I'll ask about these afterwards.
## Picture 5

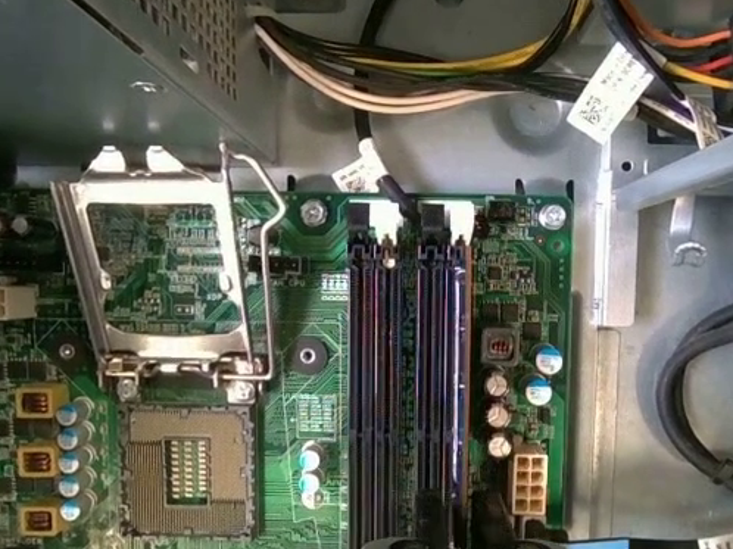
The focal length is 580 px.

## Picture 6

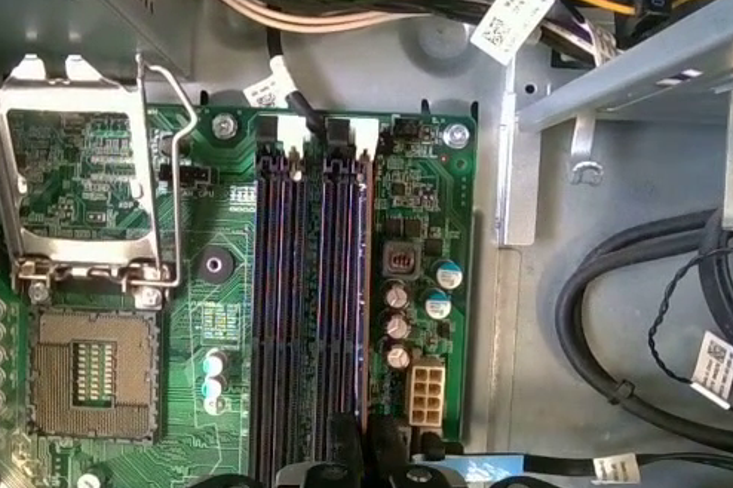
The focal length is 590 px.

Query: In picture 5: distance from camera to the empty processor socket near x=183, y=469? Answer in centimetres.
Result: 18.2 cm
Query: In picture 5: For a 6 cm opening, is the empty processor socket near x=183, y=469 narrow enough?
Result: yes
